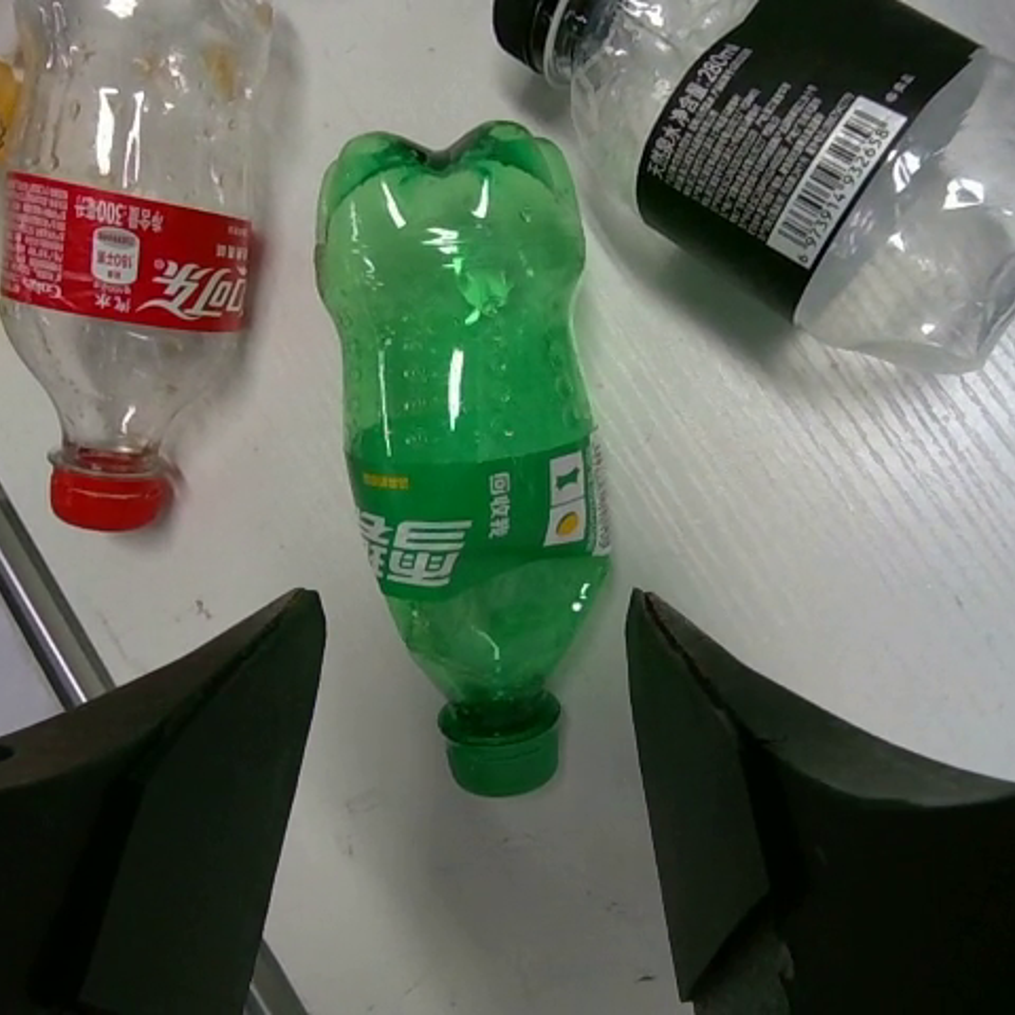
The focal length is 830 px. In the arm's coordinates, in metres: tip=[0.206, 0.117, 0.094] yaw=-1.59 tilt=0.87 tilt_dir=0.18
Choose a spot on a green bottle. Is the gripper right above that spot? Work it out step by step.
Green bottle: at (449, 254)
Spot straight below the gripper: (524, 584)
Gap right in the picture ≈ -0.011 m
Gap up in the picture ≈ 0.071 m
Picture right, in the arm's axes = (cos(yaw), sin(yaw)) = (cos(-1.59), sin(-1.59)) = (-0.019, -1.000)
Picture up, in the arm's axes = (-sin(yaw), cos(yaw)) = (1.000, -0.019)
Move = gap right * picture right + gap up * picture up = -0.011 * (-0.019, -1.000) + 0.071 * (1.000, -0.019) = (0.071, 0.010) m
New position = tip + move = (0.206, 0.117) + (0.071, 0.010) = (0.277, 0.127) m
Length of the move = sqrt(0.071^2 + 0.010^2) = 0.072 m
Lined up (within 0.02 m)? 0.072 >= 0.02, so no
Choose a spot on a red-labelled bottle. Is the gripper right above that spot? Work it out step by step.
Red-labelled bottle: at (130, 237)
Spot straight below the gripper: (524, 584)
Gap right in the picture ≈ -0.098 m
Gap up in the picture ≈ 0.083 m
Picture right, in the arm's axes = (cos(yaw), sin(yaw)) = (cos(-1.59), sin(-1.59)) = (-0.019, -1.000)
Picture up, in the arm's axes = (-sin(yaw), cos(yaw)) = (1.000, -0.019)
Move = gap right * picture right + gap up * picture up = -0.098 * (-0.019, -1.000) + 0.083 * (1.000, -0.019) = (0.085, 0.096) m
New position = tip + move = (0.206, 0.117) + (0.085, 0.096) = (0.291, 0.213) m
Length of the move = sqrt(0.085^2 + 0.096^2) = 0.128 m
Lined up (within 0.02 m)? 0.128 >= 0.02, so no
